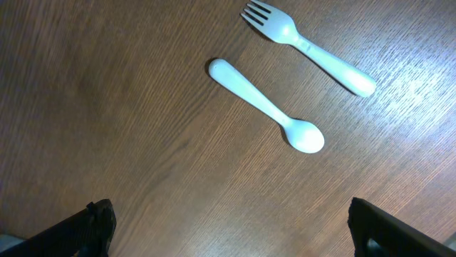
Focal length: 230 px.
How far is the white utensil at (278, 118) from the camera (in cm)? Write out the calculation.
Physical size ~ 15.5 cm
Edges: (208, 67), (320, 148)
Size in pixels = sqrt((320 - 208)**2 + (148 - 67)**2) = 138 px
Distance = focal length * physical size / size in pixels = 230 * 15.5 / 138 = 25.8 cm
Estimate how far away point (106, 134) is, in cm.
27.0
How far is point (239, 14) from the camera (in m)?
0.225
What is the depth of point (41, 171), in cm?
28.8
